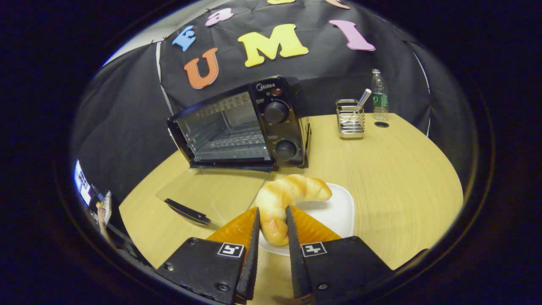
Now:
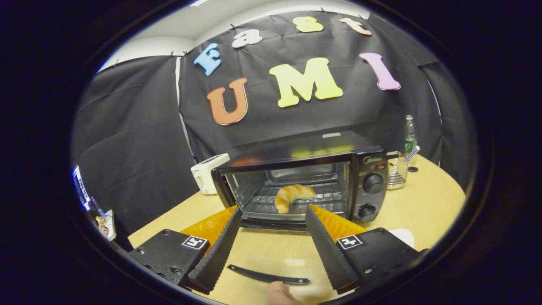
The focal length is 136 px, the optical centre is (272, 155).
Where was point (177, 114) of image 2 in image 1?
[159, 88]
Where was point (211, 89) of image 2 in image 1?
[187, 61]
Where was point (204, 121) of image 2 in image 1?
[183, 88]
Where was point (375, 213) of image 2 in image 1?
[300, 153]
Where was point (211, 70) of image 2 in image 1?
[187, 46]
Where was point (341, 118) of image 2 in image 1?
[305, 72]
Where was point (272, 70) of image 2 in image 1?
[240, 38]
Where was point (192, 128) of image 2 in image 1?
[173, 96]
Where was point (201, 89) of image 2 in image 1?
[179, 63]
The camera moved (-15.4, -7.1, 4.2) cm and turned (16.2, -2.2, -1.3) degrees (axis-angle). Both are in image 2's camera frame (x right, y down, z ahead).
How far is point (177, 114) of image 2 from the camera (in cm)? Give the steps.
Match in image 1: (159, 88)
Lens distortion: too large to triangulate
Depth by eye: about 87.8 cm
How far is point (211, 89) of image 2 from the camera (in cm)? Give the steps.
Match in image 1: (187, 61)
Lens distortion: too large to triangulate
Depth by eye: about 83.6 cm
